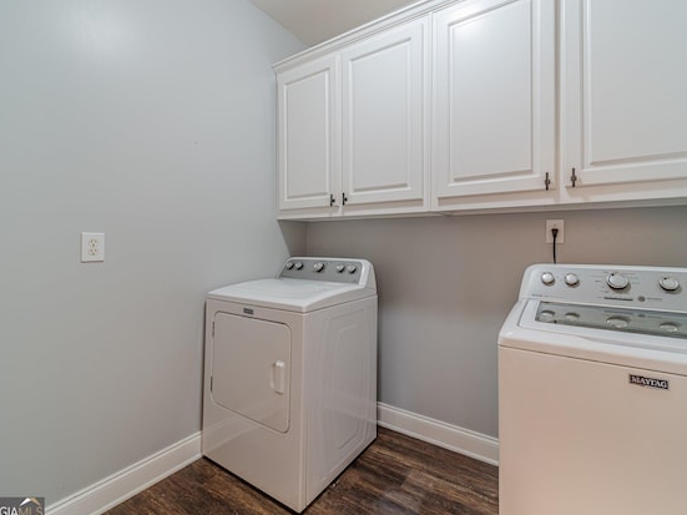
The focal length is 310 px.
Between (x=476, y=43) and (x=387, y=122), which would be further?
(x=387, y=122)

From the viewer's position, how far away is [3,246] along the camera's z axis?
120 cm

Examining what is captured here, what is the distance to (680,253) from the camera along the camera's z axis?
123 cm

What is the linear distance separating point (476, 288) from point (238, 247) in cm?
142

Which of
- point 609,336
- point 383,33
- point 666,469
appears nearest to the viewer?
point 666,469

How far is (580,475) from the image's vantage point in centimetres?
79

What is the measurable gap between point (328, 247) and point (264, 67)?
1.25 meters

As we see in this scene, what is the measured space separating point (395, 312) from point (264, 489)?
1134mm

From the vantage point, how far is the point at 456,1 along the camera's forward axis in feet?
4.59

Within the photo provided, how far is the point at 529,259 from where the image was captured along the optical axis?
60.8 inches

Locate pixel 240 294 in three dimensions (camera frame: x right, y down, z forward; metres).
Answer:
(-0.52, 0.19, 1.63)

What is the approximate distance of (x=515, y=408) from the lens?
2.89ft

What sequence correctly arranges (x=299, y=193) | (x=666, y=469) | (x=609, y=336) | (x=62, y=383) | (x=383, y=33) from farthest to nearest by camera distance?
(x=299, y=193) → (x=383, y=33) → (x=62, y=383) → (x=609, y=336) → (x=666, y=469)

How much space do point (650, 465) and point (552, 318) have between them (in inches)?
17.1

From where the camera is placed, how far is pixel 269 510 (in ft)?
4.60

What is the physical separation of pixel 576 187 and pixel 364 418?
1555mm

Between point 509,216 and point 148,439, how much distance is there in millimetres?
2116

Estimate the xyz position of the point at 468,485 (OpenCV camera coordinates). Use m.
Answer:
(0.61, 1.10, 1.48)

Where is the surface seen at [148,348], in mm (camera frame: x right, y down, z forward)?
(-929, 439, 1587)

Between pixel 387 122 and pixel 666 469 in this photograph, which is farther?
pixel 387 122

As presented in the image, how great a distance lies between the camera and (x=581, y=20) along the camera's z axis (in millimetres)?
1129

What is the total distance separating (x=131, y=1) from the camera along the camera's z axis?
4.92 feet

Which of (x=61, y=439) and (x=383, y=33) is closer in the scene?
(x=61, y=439)
